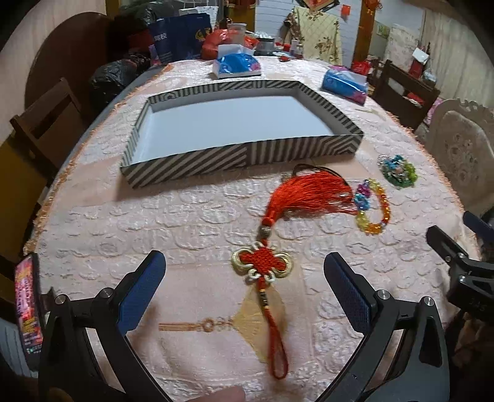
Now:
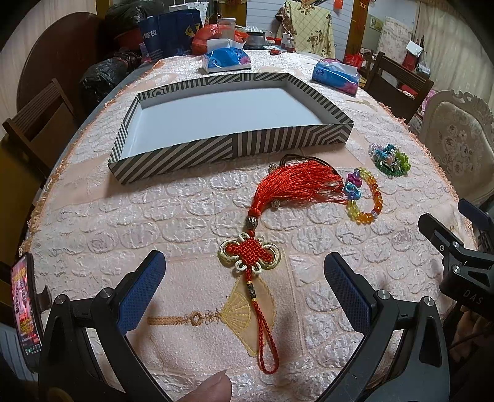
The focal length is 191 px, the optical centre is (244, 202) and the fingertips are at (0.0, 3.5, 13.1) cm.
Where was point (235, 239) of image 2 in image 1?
[249, 247]
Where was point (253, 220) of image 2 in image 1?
[267, 229]
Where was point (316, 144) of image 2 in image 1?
[327, 154]
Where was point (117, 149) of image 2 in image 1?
[128, 152]
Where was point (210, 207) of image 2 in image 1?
[223, 214]
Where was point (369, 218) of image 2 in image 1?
[378, 229]
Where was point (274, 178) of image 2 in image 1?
[287, 188]
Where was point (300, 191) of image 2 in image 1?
[312, 202]
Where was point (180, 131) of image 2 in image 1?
[192, 137]
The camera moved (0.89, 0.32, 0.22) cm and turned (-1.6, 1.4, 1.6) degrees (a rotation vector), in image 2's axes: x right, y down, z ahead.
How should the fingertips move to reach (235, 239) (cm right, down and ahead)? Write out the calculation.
Same point in image 1: (249, 247)
Lens distortion: small
Corrected for the turn = (249, 247) rotated by (1.6, -1.4, -1.6) degrees = (245, 241)
Parallax in x = 245 - 235 = 10 px
Pixels from centre = 245 - 244 = 1 px
Depth = (focal length × move right - pixels from centre × move ahead) / parallax = (191 × 0.89 - 1 × 0.22) / 10 = (169.99 - 0.22) / 10 = 169.77 / 10 = 17.0 cm
Right of the camera = (x - centre x) × depth / focal length = (235 - 244) × 17.0 / 191 = -0.8 cm
Down from the camera = (y - centre y) × depth / focal length = (239 - 202) × 17.0 / 191 = 3.3 cm
Offset = (right, down, depth) - fingertips = (-0.8, 3.3, 17.0) - (0.0, 3.5, 13.1) = (-0.8, -0.2, 3.9) cm
Between the fingers? no
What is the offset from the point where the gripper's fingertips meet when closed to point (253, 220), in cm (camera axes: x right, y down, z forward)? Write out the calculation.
Same point in image 1: (267, 229)
Lens distortion: small
Corrected for the turn = (267, 229) rotated by (1.6, -1.4, -1.6) degrees = (263, 223)
Parallax in x = 263 - 253 = 10 px
Pixels from centre = 263 - 244 = 19 px
Depth = (focal length × move right - pixels from centre × move ahead) / parallax = (191 × 0.89 - 19 × 0.22) / 10 = (169.99 - 4.18) / 10 = 165.81 / 10 = 16.6 cm
Right of the camera = (x - centre x) × depth / focal length = (253 - 244) × 16.6 / 191 = 0.8 cm
Down from the camera = (y - centre y) × depth / focal length = (220 - 202) × 16.6 / 191 = 1.6 cm
Offset = (right, down, depth) - fingertips = (0.8, 1.6, 16.6) - (0.0, 3.5, 13.1) = (0.8, -1.9, 3.5) cm
Between the fingers? no
